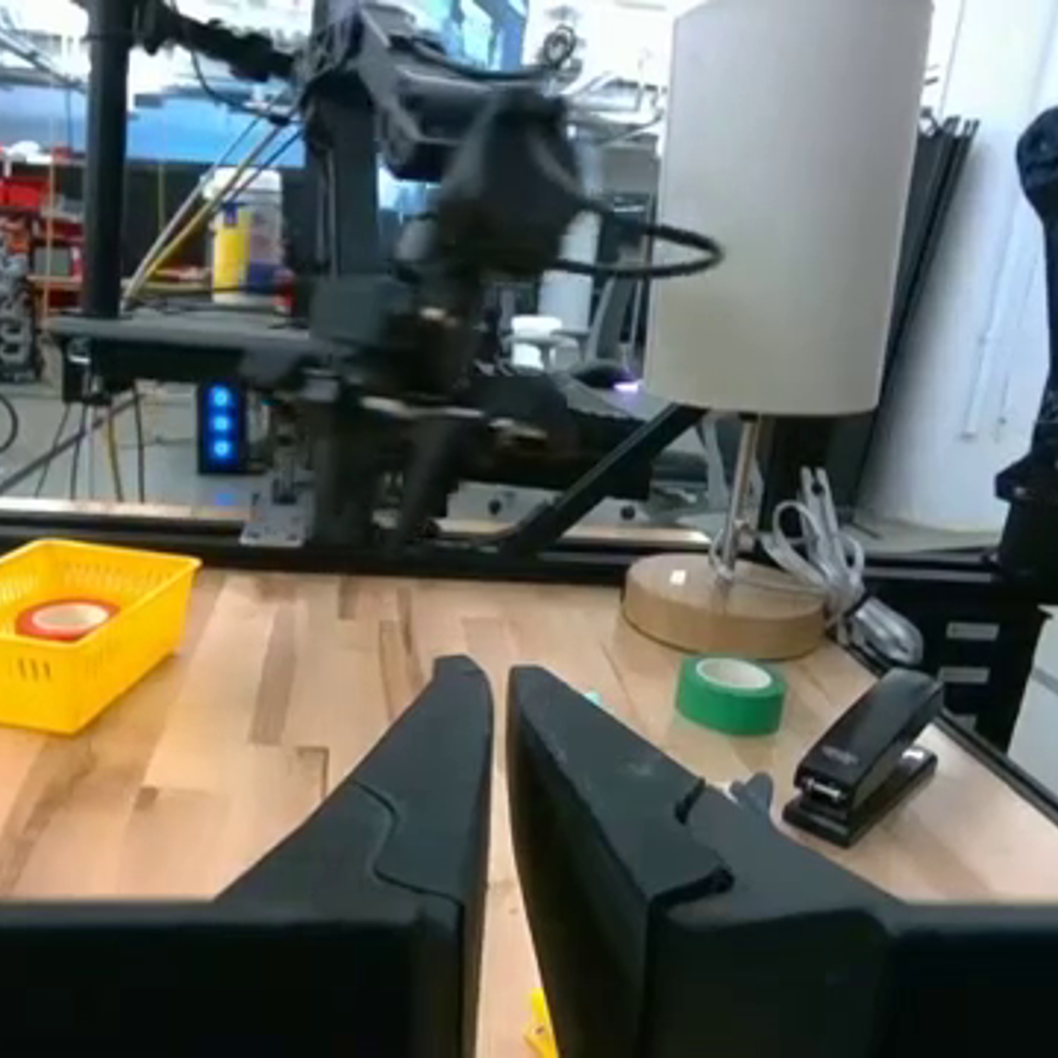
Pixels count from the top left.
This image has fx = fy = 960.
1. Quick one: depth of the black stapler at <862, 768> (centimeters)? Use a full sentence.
Looking through the camera, the black stapler at <862, 768> is about 42.6 centimeters away.
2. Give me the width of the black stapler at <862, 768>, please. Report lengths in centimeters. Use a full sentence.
In reality, the black stapler at <862, 768> is 4.7 centimeters wide.
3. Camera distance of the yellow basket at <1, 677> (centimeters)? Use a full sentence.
Seen from the camera, the yellow basket at <1, 677> lies at a depth of 47.1 centimeters.
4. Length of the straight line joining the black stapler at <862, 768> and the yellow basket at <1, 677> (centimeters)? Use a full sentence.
The segment joining the black stapler at <862, 768> and the yellow basket at <1, 677> has a length of 41.0 centimeters.
